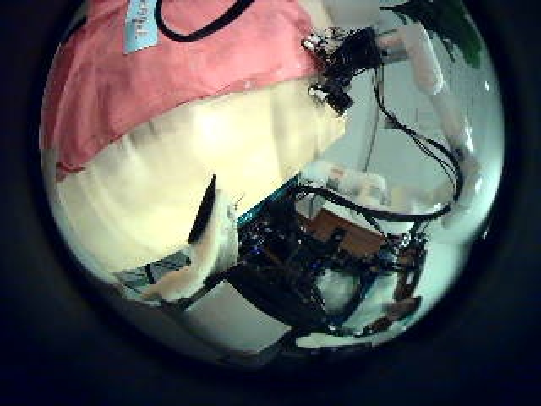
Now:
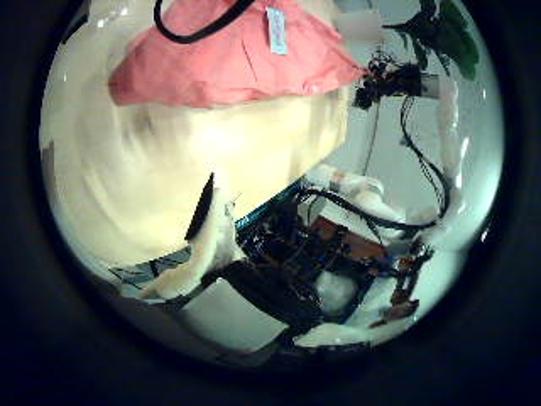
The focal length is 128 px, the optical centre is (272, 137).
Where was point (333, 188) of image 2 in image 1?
[332, 186]
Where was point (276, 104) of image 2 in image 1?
[255, 97]
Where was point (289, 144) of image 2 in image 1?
[277, 142]
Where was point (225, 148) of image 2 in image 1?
[195, 152]
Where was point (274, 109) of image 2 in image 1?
[253, 103]
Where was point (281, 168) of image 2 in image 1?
[269, 168]
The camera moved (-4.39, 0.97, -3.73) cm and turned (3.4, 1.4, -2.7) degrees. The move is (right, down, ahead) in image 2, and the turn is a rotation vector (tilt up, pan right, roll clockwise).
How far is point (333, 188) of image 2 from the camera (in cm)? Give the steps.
Same point in image 1: (332, 186)
Lens distortion: too large to triangulate
Depth ~ 44.5 cm
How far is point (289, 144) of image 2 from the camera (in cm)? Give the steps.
Same point in image 1: (277, 142)
Lens distortion: small
Corrected for the turn = (277, 142) rotated by (-3.4, -1.4, 2.7) degrees = (273, 150)
Disparity in x = 273 - 289 = -16 px
Pixels from centre = 273 - 272 = 1 px
Depth = (focal length * move right - pixels from centre * move ahead) / disparity = (128 * (-4.39) - 1 * (-3.73)) / (-16) = (-561.92 - (-3.73)) / (-16) = -558.19 / (-16) = 34.9 cm
